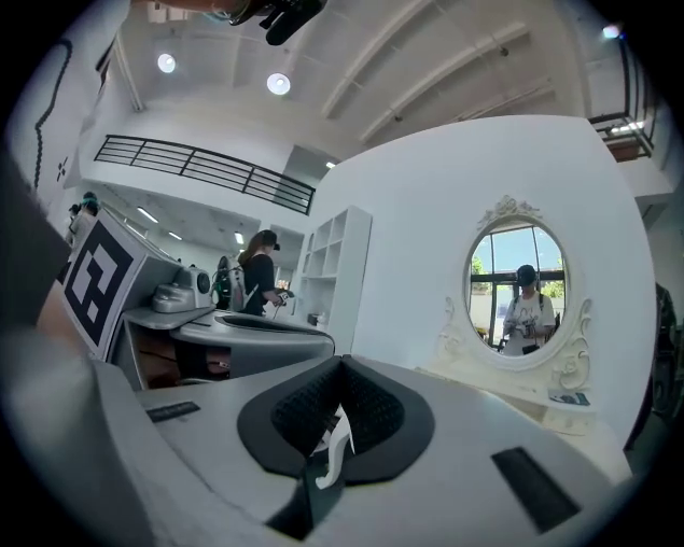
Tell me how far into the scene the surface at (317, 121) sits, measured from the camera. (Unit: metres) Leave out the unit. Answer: 4.33
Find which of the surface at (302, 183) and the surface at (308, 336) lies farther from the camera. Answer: surface at (302, 183)
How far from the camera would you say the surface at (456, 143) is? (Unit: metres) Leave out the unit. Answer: 0.81
